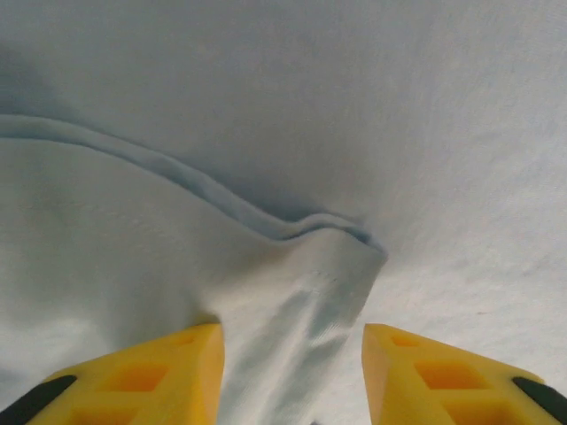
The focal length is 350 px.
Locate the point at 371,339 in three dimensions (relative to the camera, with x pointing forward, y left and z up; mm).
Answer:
(84, -20, -31)

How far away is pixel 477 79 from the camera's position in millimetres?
87

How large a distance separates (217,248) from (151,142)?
0.031 metres

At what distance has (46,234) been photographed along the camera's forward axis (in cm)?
8.6

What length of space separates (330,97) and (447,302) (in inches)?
3.21

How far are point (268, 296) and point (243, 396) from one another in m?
0.041

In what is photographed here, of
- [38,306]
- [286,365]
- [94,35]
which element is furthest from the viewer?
[286,365]

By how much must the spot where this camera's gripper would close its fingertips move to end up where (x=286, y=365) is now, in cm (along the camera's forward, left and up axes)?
(2.3, 0.2, -1.6)

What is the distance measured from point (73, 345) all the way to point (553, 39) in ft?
0.508

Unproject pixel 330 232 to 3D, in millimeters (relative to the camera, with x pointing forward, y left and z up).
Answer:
(99, -12, -5)

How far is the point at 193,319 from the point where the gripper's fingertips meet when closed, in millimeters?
30

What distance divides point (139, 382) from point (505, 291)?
0.119 meters

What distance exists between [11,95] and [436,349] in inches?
4.13

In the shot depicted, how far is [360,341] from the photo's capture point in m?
0.120

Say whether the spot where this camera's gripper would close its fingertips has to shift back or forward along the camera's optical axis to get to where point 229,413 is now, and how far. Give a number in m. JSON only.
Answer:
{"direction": "forward", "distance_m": 0.026}

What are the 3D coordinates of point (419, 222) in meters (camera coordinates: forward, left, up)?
(0.103, -0.039, -0.003)

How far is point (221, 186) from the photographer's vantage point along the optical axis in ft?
0.291

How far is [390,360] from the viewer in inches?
2.74

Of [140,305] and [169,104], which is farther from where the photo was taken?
[140,305]

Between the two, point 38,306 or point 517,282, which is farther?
point 517,282

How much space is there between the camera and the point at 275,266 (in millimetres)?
97

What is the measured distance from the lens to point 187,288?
97mm

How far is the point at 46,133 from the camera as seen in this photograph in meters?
0.077

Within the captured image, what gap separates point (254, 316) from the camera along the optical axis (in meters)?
0.104

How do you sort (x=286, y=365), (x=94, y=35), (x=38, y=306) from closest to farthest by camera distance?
(x=94, y=35) < (x=38, y=306) < (x=286, y=365)

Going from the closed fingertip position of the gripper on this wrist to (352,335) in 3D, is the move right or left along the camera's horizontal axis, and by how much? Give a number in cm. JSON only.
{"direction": "right", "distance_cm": 2.0}

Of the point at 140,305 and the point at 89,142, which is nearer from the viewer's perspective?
the point at 89,142
